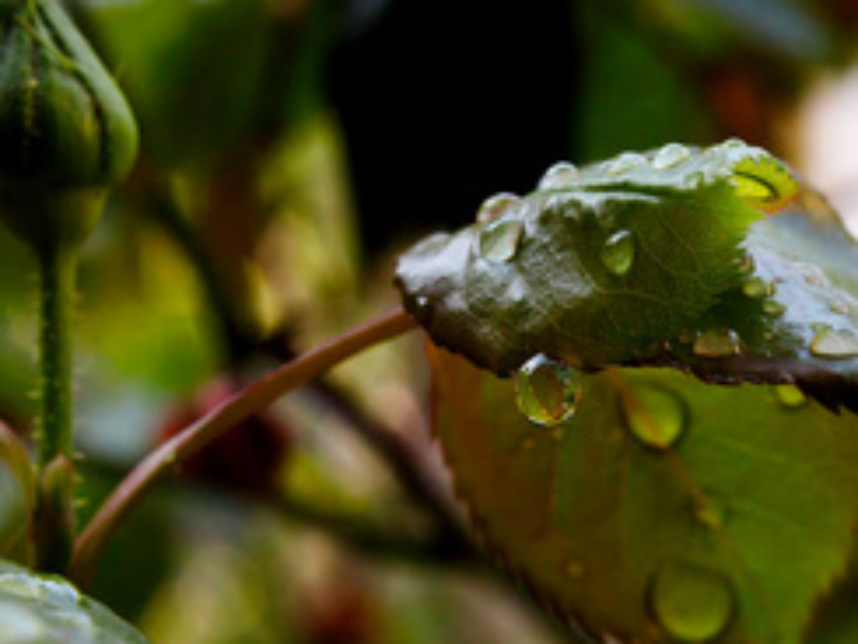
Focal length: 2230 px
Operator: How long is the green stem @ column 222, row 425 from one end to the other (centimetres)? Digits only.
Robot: 2.4
